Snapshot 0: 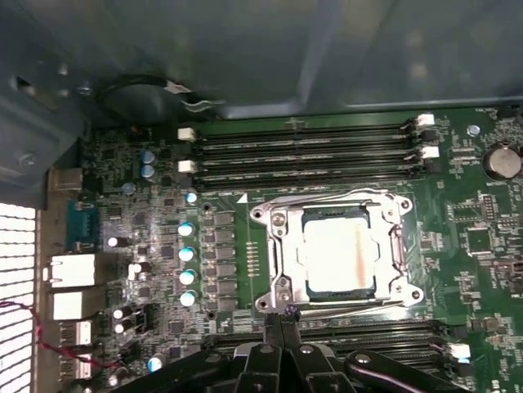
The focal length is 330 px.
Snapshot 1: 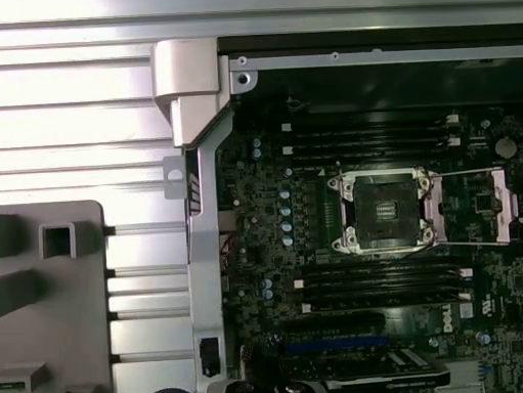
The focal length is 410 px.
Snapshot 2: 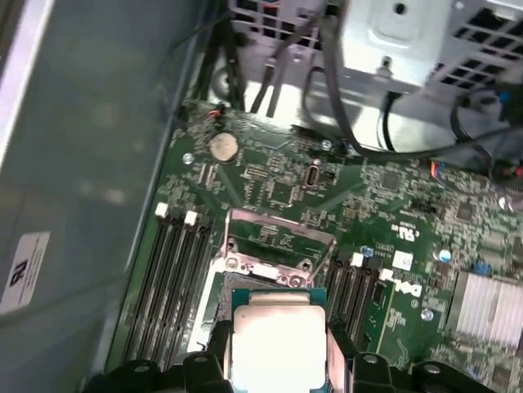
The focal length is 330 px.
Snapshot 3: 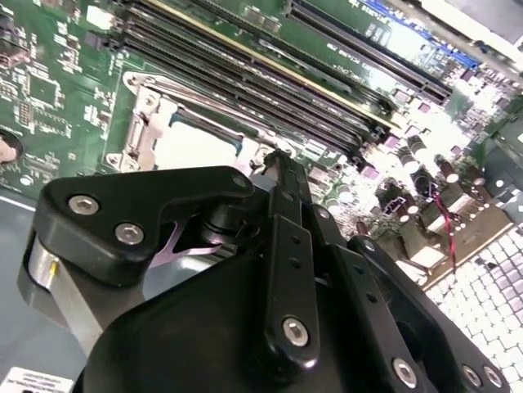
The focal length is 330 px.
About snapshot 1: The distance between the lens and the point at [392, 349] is 340 mm.
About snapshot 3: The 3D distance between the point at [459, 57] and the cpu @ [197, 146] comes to 140 mm.
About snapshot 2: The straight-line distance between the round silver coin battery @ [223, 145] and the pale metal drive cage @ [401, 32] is 128 mm.
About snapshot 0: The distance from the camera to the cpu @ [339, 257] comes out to 196 mm.
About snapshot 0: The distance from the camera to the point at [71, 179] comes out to 184 mm.
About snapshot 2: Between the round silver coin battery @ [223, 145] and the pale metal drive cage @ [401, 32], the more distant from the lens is the round silver coin battery.
